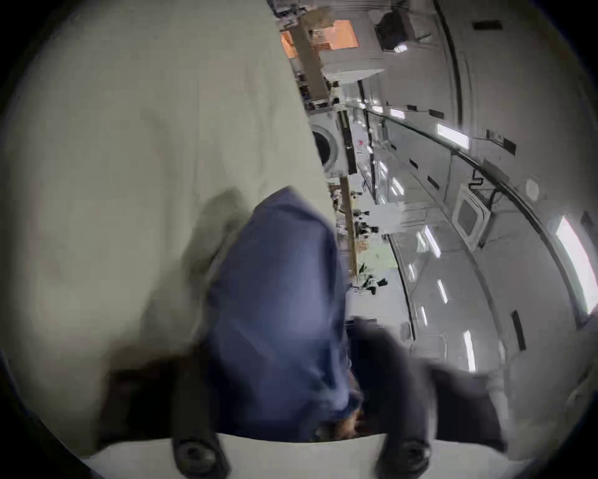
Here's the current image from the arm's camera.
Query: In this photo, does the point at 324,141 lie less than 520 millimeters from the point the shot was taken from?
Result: nope
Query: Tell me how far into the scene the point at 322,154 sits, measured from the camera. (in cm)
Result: 138.2 centimeters
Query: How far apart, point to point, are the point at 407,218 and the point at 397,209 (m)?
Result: 0.572 meters
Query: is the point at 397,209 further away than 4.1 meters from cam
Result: yep
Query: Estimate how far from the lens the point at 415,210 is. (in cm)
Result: 615.1 centimeters
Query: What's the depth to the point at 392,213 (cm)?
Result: 637.6 centimeters
